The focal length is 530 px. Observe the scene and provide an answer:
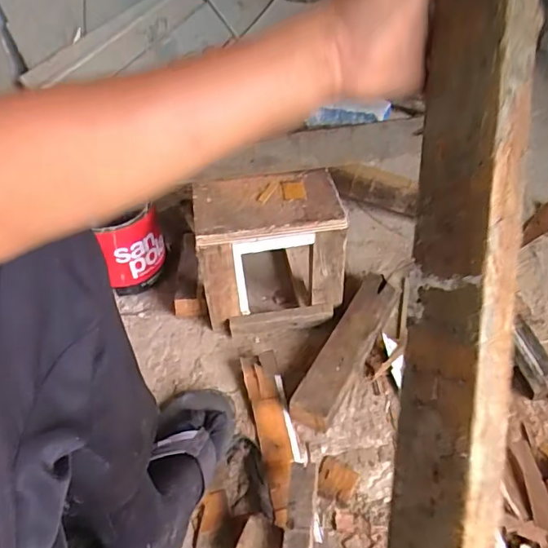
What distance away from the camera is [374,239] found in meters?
1.072

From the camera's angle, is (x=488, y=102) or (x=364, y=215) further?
(x=364, y=215)

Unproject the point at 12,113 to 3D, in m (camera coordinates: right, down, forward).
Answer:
(-0.134, -0.082, 0.266)

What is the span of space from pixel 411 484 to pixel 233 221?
502 millimetres

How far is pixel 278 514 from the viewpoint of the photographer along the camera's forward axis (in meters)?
0.718

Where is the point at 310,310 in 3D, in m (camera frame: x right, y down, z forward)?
(0.060, 0.060, 0.875)

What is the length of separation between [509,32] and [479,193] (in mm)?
108

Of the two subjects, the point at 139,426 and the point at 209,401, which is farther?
the point at 209,401

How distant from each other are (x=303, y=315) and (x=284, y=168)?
243mm

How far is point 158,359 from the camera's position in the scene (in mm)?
851

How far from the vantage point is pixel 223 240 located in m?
0.764

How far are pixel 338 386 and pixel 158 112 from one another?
554 millimetres

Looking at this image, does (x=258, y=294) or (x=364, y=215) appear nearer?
(x=258, y=294)

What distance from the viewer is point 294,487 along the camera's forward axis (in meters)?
0.680

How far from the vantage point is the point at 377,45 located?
34.9 cm

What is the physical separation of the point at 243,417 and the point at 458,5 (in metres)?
0.607

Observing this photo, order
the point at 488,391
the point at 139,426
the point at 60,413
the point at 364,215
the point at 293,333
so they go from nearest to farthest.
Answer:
the point at 488,391 < the point at 60,413 < the point at 139,426 < the point at 293,333 < the point at 364,215

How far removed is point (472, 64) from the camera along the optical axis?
0.342 m

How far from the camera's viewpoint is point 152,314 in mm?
935

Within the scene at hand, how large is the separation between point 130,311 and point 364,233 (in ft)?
1.602

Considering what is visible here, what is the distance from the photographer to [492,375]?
0.322 m

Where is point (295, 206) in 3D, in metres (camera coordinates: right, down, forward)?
(0.033, -0.102, 0.794)

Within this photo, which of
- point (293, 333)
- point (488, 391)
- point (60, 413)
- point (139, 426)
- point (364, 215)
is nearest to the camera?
point (488, 391)
